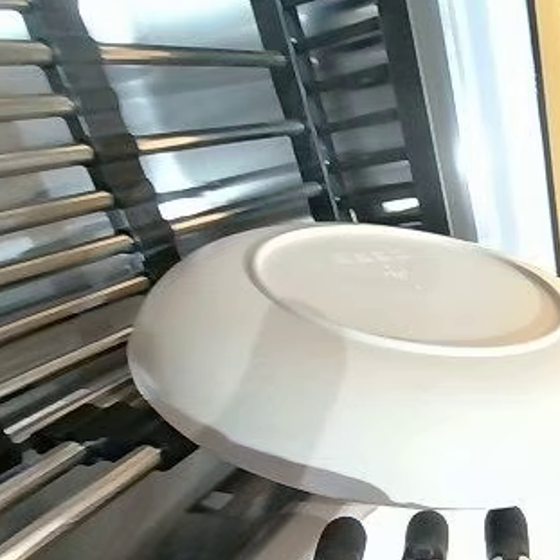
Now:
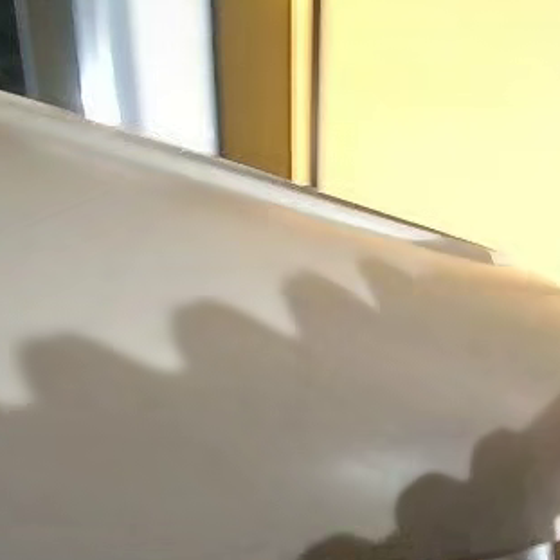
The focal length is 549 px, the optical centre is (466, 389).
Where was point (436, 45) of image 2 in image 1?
out of view
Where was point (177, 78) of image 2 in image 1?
[515, 136]
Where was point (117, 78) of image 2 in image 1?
[482, 153]
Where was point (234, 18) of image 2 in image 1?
[544, 62]
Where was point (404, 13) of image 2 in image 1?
out of view
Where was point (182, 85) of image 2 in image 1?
[519, 142]
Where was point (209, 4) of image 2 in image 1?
[528, 57]
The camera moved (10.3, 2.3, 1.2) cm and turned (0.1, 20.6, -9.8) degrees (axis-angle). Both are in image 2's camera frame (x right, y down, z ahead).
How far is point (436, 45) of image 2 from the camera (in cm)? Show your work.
Match in image 1: out of view, so can't triangulate
Depth by eye ≈ 37.0 cm
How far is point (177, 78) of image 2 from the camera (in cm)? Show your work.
Match in image 1: (515, 136)
Lens distortion: small
With the camera's turn undone = (515, 136) rotated by (-0.1, -20.6, 9.8) degrees = (359, 127)
Disparity in x = 359 - 177 = 182 px
Pixels from centre = 359 - 466 = -107 px
Depth = (focal length · move right - pixels from centre · move ahead) / disparity = (549 · 10.3 - (-107) · 1.2) / 182 = (5654.7 - (-128.4)) / 182 = 5783.1 / 182 = 31.8 cm
